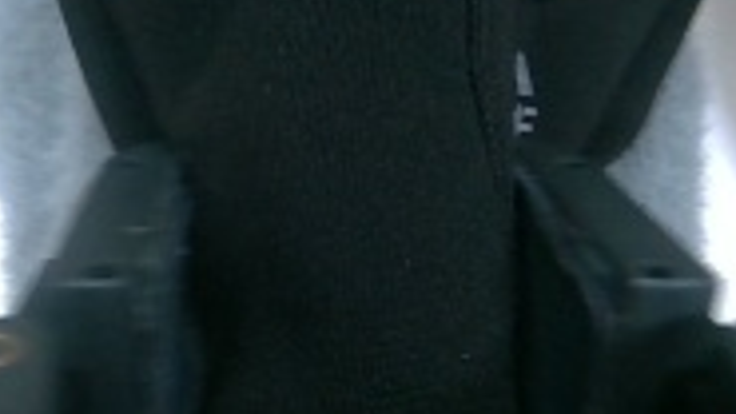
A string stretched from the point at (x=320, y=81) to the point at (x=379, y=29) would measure 9 mm.
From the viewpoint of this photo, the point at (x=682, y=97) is 193 mm away.
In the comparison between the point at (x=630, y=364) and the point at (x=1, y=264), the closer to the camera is the point at (x=630, y=364).
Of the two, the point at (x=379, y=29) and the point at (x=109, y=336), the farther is the point at (x=379, y=29).
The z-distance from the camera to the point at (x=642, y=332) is 81 mm.
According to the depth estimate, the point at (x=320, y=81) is 101 mm from the camera.
